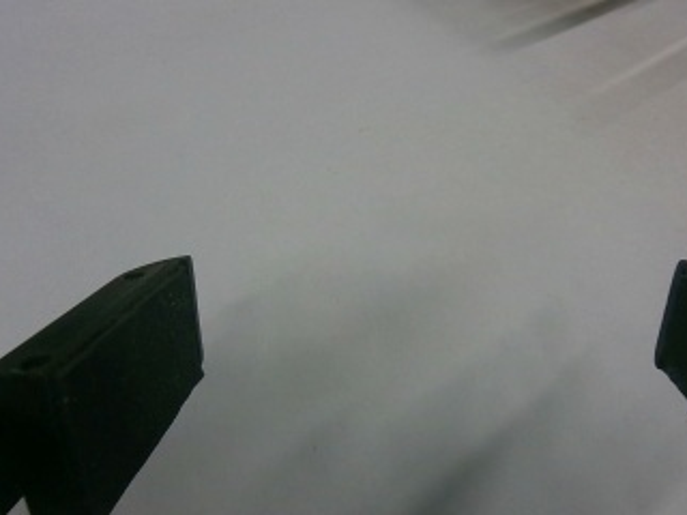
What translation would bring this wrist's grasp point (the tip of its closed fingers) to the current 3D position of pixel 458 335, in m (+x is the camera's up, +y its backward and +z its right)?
(-0.018, -0.035, 0.017)

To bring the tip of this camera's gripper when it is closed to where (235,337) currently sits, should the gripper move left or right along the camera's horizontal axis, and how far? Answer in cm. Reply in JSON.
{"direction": "left", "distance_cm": 5.3}

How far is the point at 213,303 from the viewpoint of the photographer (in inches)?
6.05

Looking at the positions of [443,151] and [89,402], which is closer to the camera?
[89,402]

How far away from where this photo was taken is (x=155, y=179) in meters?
0.185

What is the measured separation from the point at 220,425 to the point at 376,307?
58 millimetres

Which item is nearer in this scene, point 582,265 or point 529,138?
point 582,265

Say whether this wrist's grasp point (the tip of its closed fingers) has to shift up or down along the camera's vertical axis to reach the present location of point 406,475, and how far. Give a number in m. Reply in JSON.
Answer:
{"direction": "down", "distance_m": 0.051}

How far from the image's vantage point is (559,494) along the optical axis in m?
0.120

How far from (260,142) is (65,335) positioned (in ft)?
0.470

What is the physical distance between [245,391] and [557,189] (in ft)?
0.463

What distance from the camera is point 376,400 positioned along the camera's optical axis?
135 millimetres

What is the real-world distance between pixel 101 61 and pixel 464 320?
0.674 ft

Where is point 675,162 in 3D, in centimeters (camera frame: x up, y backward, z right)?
(4.3, -19.5, 14.9)

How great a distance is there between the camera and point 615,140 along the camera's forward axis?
0.665 ft

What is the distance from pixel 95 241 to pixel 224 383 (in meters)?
0.072

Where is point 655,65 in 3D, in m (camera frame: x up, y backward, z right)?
(0.105, -0.239, 0.171)

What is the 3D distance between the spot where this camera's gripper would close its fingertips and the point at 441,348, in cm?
4.0

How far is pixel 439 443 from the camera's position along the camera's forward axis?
12.8 cm

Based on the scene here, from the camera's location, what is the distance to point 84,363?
0.064 metres

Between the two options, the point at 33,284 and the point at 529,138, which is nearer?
the point at 33,284

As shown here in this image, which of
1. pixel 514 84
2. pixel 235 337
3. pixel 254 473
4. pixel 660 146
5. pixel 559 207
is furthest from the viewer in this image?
pixel 514 84

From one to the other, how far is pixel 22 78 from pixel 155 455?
0.187 m

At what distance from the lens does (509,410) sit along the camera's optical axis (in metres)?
0.133

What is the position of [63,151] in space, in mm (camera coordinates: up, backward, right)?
(42, -193, -110)

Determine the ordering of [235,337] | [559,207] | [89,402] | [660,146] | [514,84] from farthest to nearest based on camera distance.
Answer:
1. [514,84]
2. [660,146]
3. [559,207]
4. [235,337]
5. [89,402]

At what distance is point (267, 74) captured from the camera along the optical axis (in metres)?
0.226
